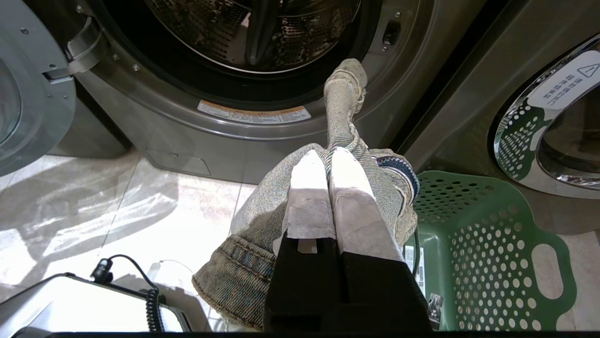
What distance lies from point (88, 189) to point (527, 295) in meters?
1.173

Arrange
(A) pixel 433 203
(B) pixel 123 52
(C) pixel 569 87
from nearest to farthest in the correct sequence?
1. (C) pixel 569 87
2. (B) pixel 123 52
3. (A) pixel 433 203

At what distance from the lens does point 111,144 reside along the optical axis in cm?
90.8

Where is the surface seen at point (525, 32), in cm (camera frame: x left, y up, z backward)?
(-28.5, 17.3, -38.5)

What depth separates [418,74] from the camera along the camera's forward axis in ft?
1.623

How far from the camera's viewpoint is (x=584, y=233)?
944mm

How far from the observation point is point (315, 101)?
2.072 feet

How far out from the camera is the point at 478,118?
535mm

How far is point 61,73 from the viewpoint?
19.20 inches

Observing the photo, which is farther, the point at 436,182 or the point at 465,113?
the point at 436,182

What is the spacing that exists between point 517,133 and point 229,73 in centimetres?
57.6

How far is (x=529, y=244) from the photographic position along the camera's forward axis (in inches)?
25.14

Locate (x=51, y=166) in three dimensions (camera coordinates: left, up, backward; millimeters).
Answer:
(785, 4, -947)

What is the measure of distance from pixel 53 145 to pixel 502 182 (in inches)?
37.11

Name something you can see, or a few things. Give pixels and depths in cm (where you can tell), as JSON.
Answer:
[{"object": "clothes", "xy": [347, 141]}, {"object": "tiled floor", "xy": [117, 201], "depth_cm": 91.6}, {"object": "laundry basket", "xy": [473, 249], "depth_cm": 80.2}]

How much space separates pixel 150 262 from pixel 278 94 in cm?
59.7

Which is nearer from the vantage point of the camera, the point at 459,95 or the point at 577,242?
the point at 459,95

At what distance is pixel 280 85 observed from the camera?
66.3 centimetres
